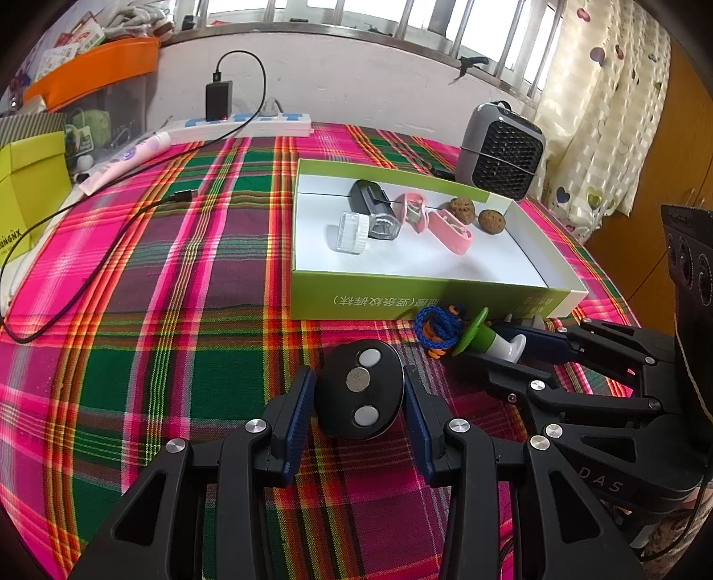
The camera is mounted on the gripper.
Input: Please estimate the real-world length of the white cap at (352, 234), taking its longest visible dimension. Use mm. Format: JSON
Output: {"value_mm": 27}
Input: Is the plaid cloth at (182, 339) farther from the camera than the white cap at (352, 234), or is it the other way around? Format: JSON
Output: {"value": "white cap"}
